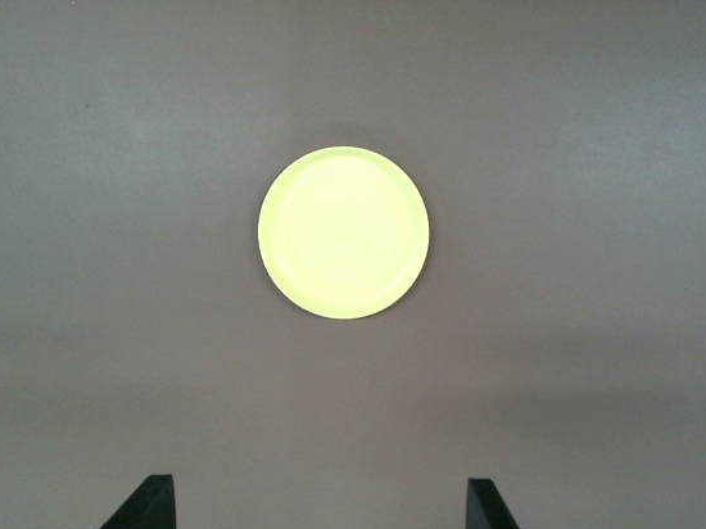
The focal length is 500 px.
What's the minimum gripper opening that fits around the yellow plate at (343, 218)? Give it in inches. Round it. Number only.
7

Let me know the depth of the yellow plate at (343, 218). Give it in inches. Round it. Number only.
21

